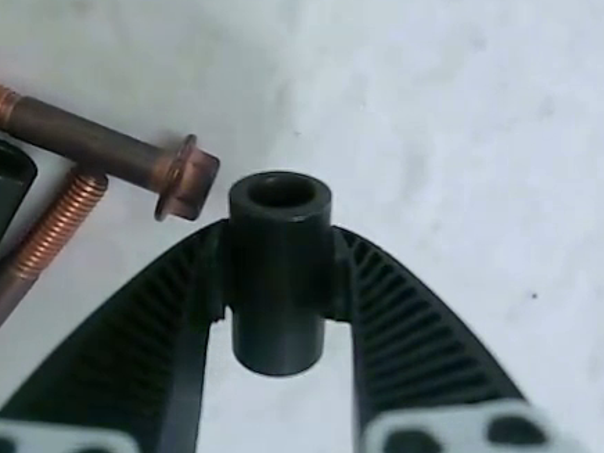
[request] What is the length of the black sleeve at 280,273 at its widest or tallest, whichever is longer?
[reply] 4.0 centimetres
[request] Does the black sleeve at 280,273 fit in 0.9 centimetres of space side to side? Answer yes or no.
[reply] No
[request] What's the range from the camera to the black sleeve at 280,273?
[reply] 11.5 centimetres
